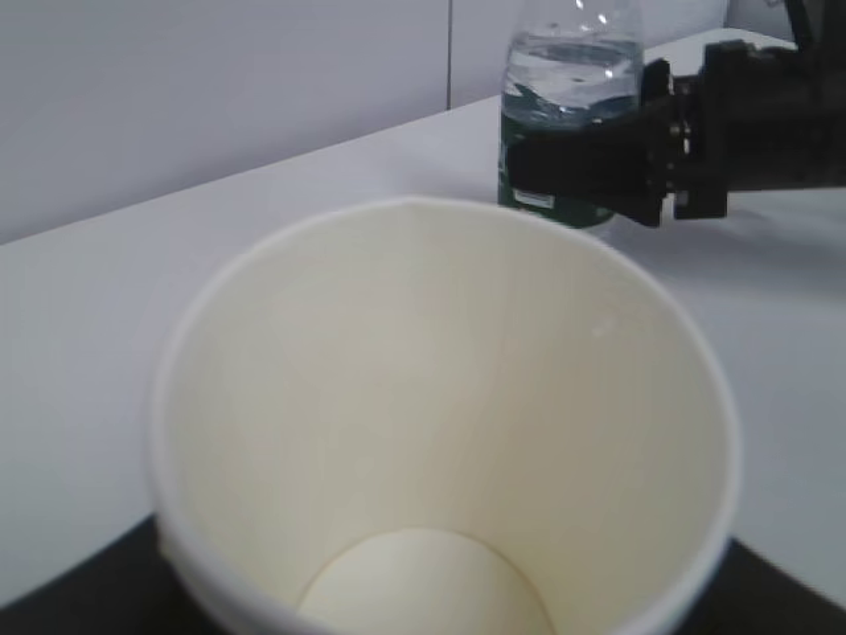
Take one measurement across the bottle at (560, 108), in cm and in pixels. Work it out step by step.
True span ≈ 5.4 cm
Edges: (501, 99), (614, 117)
Apparent span = √((614 − 501)² + (117 − 99)²) = 114 px
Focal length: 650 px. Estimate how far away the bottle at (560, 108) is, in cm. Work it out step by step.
Depth = focal length × true span ÷ apparent span = 650 × 5.4 ÷ 114 = 30.8 cm
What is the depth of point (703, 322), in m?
0.31
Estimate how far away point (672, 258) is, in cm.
35.4
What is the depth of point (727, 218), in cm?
38.6
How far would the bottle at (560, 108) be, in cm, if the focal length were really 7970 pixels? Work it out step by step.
Depth = focal length × true span ÷ apparent span = 7970 × 5.4 ÷ 114 = 377.5 cm
